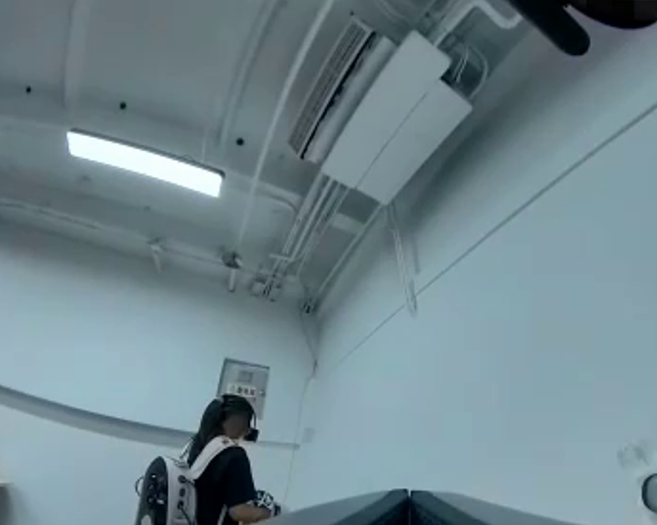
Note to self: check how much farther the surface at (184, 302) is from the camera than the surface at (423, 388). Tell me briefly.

Close to 1.77 meters.

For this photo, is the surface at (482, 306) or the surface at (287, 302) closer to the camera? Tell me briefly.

The surface at (482, 306), it seems.

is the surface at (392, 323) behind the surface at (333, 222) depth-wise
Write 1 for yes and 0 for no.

0

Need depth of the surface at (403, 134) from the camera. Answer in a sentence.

I'd estimate 1.71 meters.

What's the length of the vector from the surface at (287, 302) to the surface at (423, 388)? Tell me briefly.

Around 2.40 meters.

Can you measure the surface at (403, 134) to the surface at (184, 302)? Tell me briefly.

Straight line: 2.56 meters.

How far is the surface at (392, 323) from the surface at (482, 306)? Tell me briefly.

approx 0.74 meters

